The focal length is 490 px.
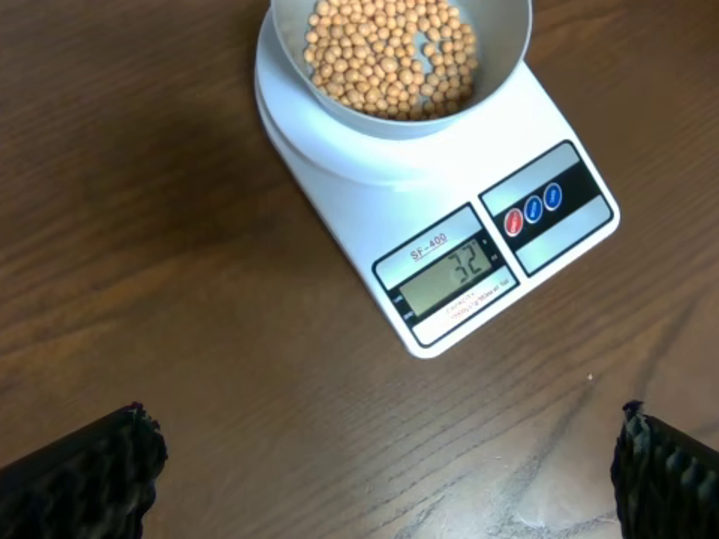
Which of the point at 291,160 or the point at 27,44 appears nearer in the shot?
the point at 291,160

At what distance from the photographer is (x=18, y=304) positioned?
275 mm

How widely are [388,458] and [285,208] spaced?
0.15 m

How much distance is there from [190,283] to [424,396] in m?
0.15

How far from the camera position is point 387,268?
0.26 m

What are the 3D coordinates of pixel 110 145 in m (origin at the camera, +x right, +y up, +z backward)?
(-0.144, 0.072, -0.291)

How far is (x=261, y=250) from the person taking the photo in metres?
0.28

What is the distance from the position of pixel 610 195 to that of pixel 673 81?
0.11 metres

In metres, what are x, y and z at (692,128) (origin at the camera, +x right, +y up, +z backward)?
(0.222, 0.094, -0.307)

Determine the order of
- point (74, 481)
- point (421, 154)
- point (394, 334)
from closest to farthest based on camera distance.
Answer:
1. point (74, 481)
2. point (421, 154)
3. point (394, 334)

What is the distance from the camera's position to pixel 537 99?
27.9cm

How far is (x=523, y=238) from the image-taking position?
273 mm

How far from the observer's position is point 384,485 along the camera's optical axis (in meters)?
0.27

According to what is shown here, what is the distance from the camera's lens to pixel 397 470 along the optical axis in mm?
268

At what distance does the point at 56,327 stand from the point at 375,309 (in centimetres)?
17.4

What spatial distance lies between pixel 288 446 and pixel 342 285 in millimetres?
94

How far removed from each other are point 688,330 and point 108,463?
12.51 inches

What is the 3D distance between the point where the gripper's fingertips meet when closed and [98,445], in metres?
0.05

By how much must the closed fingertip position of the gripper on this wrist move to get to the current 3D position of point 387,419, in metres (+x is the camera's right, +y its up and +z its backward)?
(0.010, -0.051, -0.177)

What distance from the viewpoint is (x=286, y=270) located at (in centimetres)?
28.3

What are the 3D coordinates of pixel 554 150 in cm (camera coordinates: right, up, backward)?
(11.4, 7.0, -27.7)

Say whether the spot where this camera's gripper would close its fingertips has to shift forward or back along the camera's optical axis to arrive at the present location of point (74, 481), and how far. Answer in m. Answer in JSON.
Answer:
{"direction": "back", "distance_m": 0.018}

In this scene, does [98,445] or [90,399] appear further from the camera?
[90,399]

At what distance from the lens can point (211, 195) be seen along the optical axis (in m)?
0.29

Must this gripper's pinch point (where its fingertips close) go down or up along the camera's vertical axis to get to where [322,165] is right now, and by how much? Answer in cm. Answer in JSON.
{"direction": "up", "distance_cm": 8.8}

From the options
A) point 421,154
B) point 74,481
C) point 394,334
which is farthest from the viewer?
point 394,334

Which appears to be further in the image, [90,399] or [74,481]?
[90,399]
